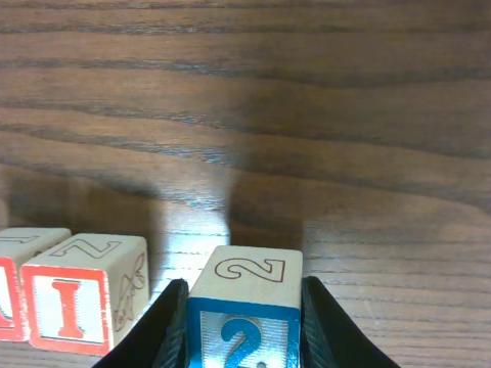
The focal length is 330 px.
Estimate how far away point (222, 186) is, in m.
0.120
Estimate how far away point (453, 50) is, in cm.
10.3
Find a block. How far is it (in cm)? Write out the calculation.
Position in the image: (244, 295)
Opposite edges: (187, 307), (300, 307)
Span in the image = 300 - 187 = 113 px
Physical span ≈ 2.8 cm
Distance from the camera = focal length * physical span / span in the image = 330 * 2.8 / 113 = 8.2 cm
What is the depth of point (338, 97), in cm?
11.0
